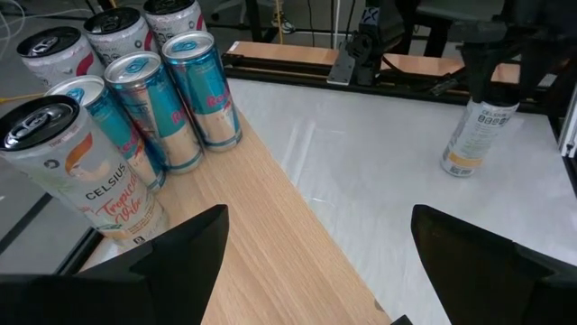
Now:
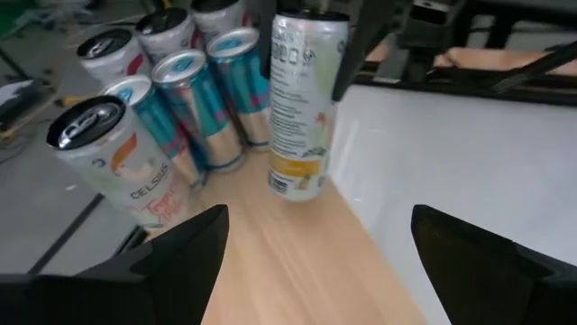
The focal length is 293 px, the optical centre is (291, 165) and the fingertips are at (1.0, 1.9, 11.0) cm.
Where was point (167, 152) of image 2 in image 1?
[123, 152]
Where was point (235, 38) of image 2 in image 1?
[191, 41]
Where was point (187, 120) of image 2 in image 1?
[143, 121]
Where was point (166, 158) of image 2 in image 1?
[122, 158]
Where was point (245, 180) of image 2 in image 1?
[203, 179]
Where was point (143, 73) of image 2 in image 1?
[95, 73]
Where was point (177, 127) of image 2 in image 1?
[132, 128]
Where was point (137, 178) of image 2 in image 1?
[93, 178]
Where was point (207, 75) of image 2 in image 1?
[163, 76]
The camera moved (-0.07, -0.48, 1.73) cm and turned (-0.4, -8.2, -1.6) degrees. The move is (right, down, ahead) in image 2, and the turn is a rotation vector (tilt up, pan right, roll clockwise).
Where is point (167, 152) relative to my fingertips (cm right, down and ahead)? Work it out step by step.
Same point in image 1: (123, 152)
Lens distortion: small
With the camera's turn undone = (123, 152) rotated by (0.4, 8.2, 1.6) degrees = (175, 147)
Parallax in x = 175 - 167 = 8 px, too small to triangulate
Depth ~ 28.5 cm
Right of the camera = (x - centre x) * depth / focal length = (167 - 291) * 28.5 / 293 = -12.1 cm
Down from the camera = (y - centre y) * depth / focal length = (152 - 165) * 28.5 / 293 = -1.3 cm
Offset = (right, down, depth) - fingertips = (-12.1, -1.3, 28.5) - (1.0, 1.9, 11.0) = (-13.1, -3.2, 17.5) cm
Is that point where the fingertips would close? no
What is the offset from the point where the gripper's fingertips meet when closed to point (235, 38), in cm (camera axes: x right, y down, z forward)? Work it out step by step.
Same point in image 1: (191, 41)
Lens distortion: small
With the camera's turn undone = (191, 41) rotated by (0.4, 8.2, 1.6) degrees = (239, 41)
Parallax in x = 239 - 235 = 4 px, too small to triangulate
Depth ~ 28.5 cm
Right of the camera = (x - centre x) * depth / focal length = (235 - 291) * 28.5 / 293 = -5.4 cm
Down from the camera = (y - centre y) * depth / focal length = (38 - 165) * 28.5 / 293 = -12.4 cm
Offset = (right, down, depth) - fingertips = (-5.4, -12.4, 28.5) - (1.0, 1.9, 11.0) = (-6.4, -14.3, 17.5) cm
Is that point where the fingertips would close? no
